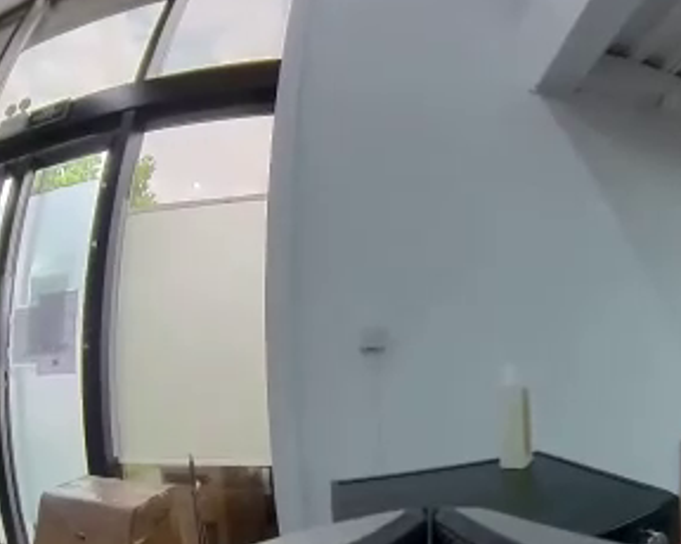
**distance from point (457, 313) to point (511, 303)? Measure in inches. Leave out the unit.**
8.5

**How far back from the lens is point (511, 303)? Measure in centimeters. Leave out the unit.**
120.5

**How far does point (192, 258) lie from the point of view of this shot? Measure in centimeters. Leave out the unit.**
170.1

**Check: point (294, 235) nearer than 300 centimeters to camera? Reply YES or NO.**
YES

